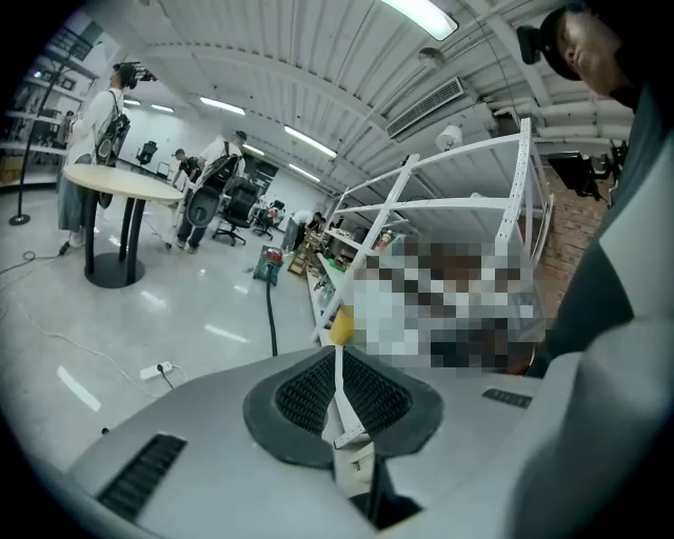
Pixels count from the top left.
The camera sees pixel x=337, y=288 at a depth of 1.52 metres.
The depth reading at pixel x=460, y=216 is 0.77 metres.
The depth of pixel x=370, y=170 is 3.67 metres.
